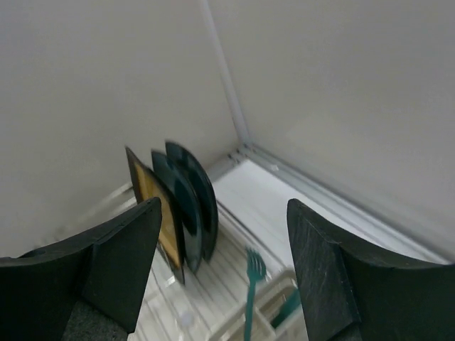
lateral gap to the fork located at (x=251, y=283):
Right by 0.024 metres.
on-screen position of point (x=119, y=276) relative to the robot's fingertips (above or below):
Below.
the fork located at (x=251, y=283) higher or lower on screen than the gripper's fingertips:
Lower.
